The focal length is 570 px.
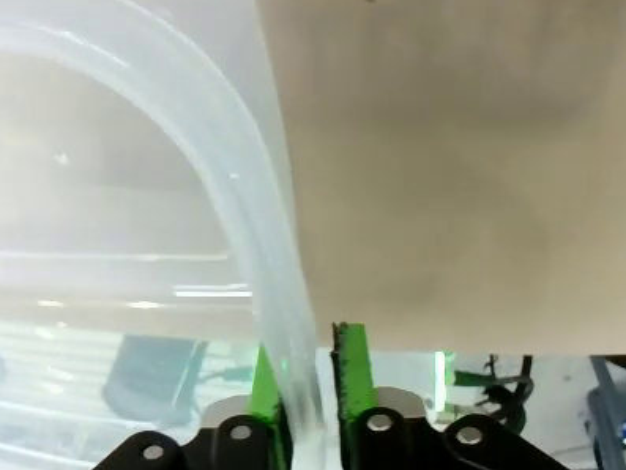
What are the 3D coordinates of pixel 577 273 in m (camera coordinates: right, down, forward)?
(0.113, 0.017, 0.227)

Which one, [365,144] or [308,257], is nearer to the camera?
[365,144]

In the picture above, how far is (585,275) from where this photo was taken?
227mm

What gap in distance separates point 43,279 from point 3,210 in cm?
4.3

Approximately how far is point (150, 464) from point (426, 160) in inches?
5.38

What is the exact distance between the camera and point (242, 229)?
11.0 centimetres

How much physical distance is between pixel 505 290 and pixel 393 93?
0.357 ft

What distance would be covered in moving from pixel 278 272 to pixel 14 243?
190mm

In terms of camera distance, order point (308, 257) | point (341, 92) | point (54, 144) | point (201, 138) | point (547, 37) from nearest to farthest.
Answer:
1. point (201, 138)
2. point (547, 37)
3. point (341, 92)
4. point (54, 144)
5. point (308, 257)

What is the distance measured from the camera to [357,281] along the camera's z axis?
244 mm

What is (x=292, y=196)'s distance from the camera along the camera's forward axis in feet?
0.697

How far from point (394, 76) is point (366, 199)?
5.3 centimetres

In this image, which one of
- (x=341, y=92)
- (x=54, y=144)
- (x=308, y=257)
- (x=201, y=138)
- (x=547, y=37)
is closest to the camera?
(x=201, y=138)

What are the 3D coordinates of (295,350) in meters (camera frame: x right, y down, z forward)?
(-0.004, 0.025, 0.123)

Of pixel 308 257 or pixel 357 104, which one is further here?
pixel 308 257

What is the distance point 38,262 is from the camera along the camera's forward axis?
0.833ft

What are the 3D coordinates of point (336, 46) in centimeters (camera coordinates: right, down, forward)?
(0.7, -5.8, 16.9)

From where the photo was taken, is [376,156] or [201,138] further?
[376,156]

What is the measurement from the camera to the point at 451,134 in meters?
0.187

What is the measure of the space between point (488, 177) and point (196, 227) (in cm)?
11.5

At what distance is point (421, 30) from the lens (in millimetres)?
162

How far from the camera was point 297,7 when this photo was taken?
0.161 metres

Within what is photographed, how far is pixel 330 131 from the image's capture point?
0.629 ft
